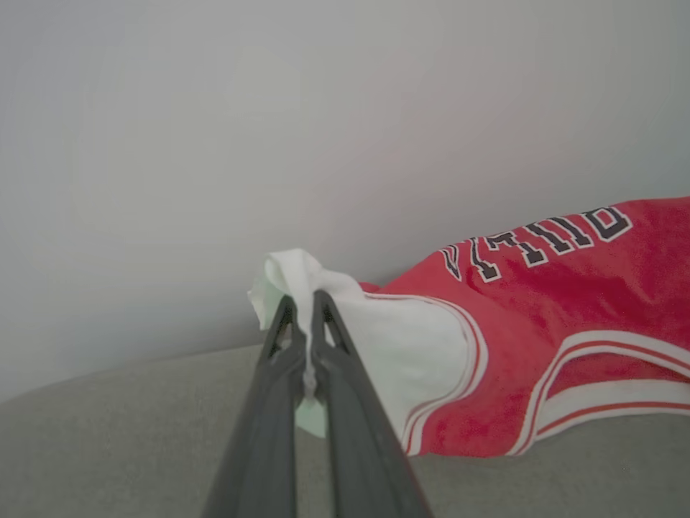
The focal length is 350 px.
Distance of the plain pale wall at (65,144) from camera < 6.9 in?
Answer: no
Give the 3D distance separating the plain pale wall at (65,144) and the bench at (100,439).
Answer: approx. 9.1 in
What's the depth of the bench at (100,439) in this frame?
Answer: approx. 9.5 in
